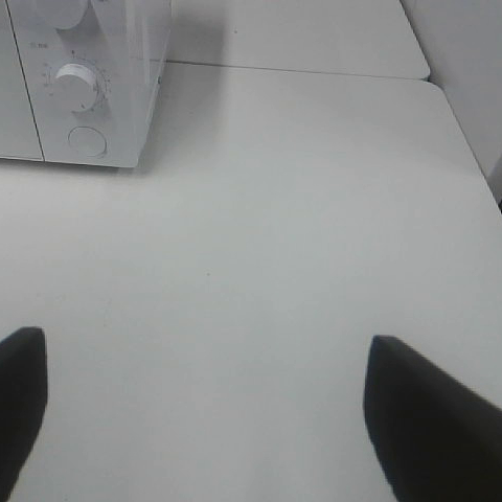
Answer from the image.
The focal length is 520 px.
[INFO] the microwave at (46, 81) offset from fingertips (mm): left by 136, then up by 32, then forward by 372
[INFO] alignment offset from the gripper axis to the knob at (76, 84) (mm): left by 106, then up by 31
[INFO] gap fingertips the button at (88, 141) (mm): 411
[INFO] forward gap from fingertips along the gripper's pointing direction to the knob at (76, 84) (mm): 353
